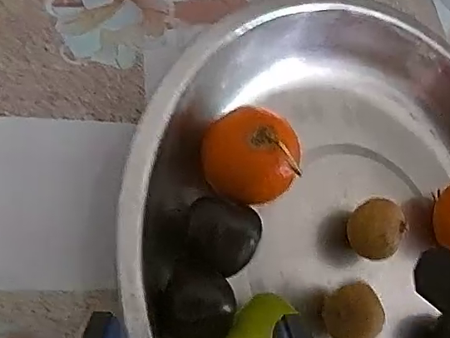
Prompt: Trimming a strip off just one side edge, which side, left or right, would you crop to cut out the small fruit at (374, 231) but keep the dark fruit at (222, 235)?
Response: right

Prompt: If you swept your gaze across the photo from one side edge to the other, which edge, left or right, should you start from to reach the bowl at (383, 111) as late as possible?
Response: left

Prompt: Dragging the bowl at (383, 111) to the left in the image: away from the centre or toward the centre?
Response: toward the centre

Prompt: If the photo is trimmed a little at a time from the top, which of the small fruit at (374, 231) or the orange at (249, 148) gets cut off first?
Response: the orange

Prompt: Would a block dropped immediately to the image-left of the small fruit at (374, 231) crowd the space between the small fruit at (374, 231) and the dark fruit at (222, 235)?
Response: yes

